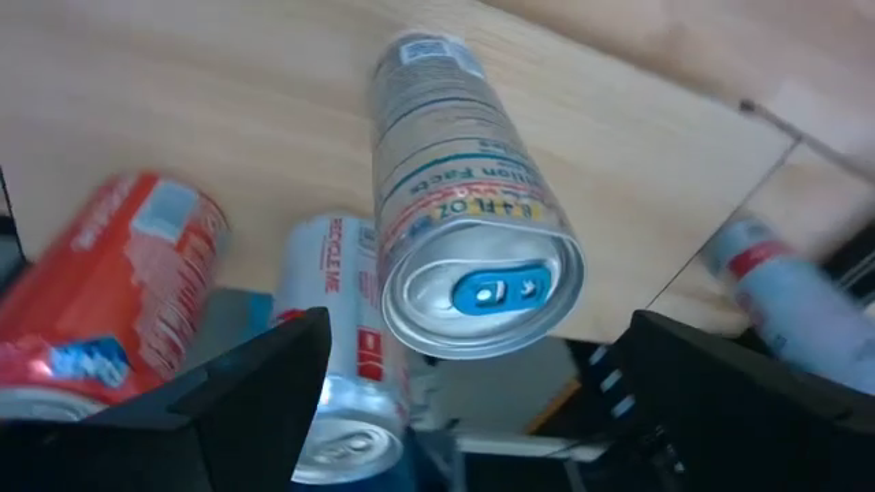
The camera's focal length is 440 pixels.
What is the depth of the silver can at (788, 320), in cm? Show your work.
Real size ~ 6.1 cm
Edge pixels: (767, 344), (827, 279)
Size in pixels = sqrt((827 - 767)**2 + (344 - 279)**2) = 88 px
Distance = focal length * real size / size in pixels = 440 * 6.1 / 88 = 30.5 cm
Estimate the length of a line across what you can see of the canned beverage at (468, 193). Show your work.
Real size ~ 4.6 cm
Edge pixels: (375, 200), (549, 188)
Size in pixels = sqrt((549 - 375)**2 + (200 - 188)**2) = 174 px
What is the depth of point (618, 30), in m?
0.250
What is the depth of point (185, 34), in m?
0.183
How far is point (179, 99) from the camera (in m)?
0.199
